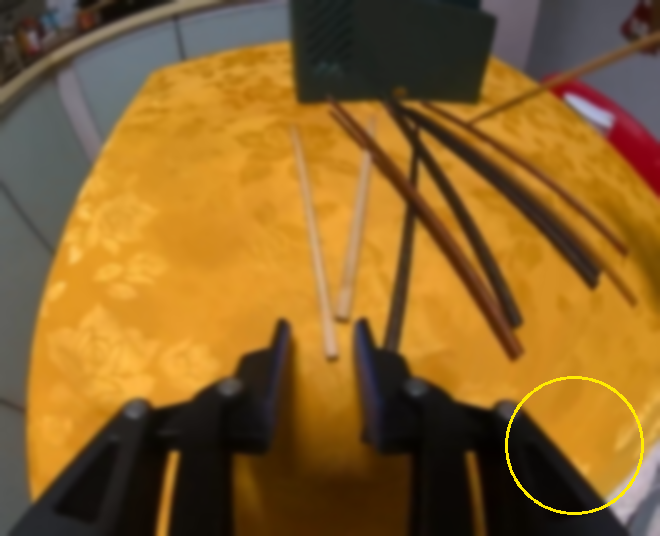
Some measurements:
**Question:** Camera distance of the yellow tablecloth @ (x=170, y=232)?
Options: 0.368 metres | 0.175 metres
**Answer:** 0.175 metres

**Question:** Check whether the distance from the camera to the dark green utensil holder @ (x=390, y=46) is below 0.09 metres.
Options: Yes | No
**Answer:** No

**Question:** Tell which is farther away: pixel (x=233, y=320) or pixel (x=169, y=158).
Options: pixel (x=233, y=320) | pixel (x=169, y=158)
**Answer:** pixel (x=169, y=158)

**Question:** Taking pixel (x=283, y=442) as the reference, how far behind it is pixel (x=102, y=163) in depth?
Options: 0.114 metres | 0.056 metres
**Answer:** 0.114 metres

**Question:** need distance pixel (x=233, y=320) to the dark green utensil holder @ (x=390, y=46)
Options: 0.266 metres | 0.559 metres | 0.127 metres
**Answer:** 0.266 metres

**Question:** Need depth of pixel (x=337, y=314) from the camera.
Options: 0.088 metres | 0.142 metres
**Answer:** 0.142 metres

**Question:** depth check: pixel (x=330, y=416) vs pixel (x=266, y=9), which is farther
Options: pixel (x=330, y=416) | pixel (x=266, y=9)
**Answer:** pixel (x=266, y=9)

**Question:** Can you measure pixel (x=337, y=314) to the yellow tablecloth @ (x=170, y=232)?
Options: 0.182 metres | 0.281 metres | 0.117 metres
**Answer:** 0.117 metres

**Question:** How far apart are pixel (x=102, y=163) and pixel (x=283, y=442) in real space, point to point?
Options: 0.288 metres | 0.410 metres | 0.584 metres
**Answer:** 0.288 metres

